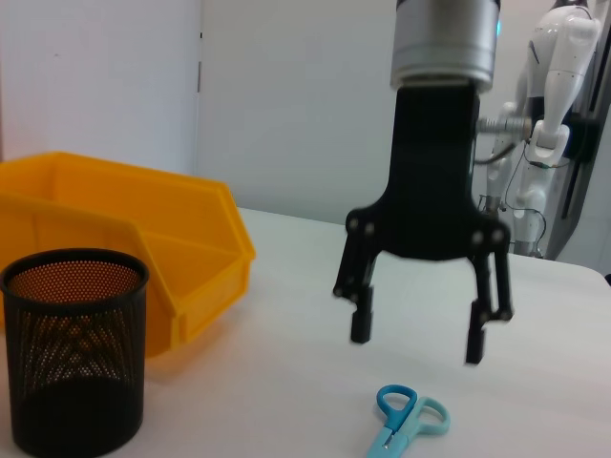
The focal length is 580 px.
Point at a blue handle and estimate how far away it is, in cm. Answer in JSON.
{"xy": [395, 415], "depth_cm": 40.2}
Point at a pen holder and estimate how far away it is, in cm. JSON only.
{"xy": [73, 401], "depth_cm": 33.1}
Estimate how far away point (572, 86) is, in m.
1.702
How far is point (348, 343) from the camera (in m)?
0.509
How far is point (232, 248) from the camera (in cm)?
51.9
